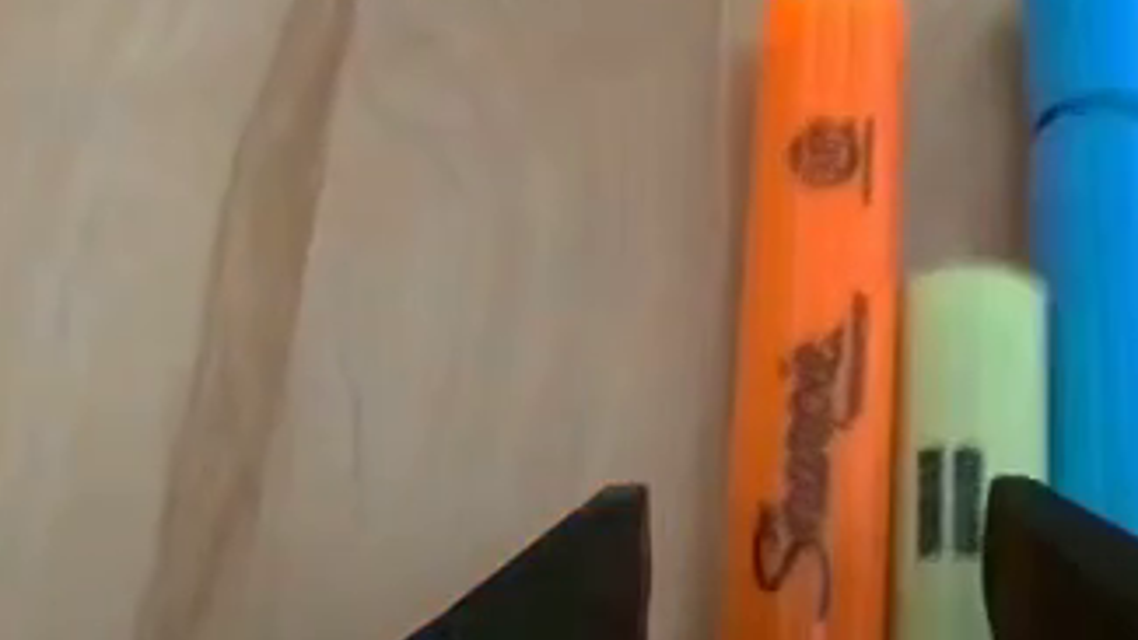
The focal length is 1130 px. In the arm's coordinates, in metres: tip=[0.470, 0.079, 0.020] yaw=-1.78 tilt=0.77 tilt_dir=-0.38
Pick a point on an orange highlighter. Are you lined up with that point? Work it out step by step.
Orange highlighter: at (817, 466)
Spot straight below the gripper: (807, 521)
Gap right in the image ~ 0.001 m
Gap up in the image ~ 0.005 m
Image right, in the arm's axes = (cos(yaw), sin(yaw)) = (cos(-1.78), sin(-1.78)) = (-0.208, -0.978)
Image up, in the arm's axes = (-sin(yaw), cos(yaw)) = (0.978, -0.208)
Move = gap right * image right + gap up * image up = 0.001 * (-0.208, -0.978) + 0.005 * (0.978, -0.208) = (0.005, -0.002) m
Target = tip + move = (0.470, 0.079) + (0.005, -0.002) = (0.475, 0.077) m
Distance to move = sqrt(0.005**2 + (-0.002)**2) = 0.005 m
Lined up (within 0.02 m)? 0.005 < 0.02, so yes
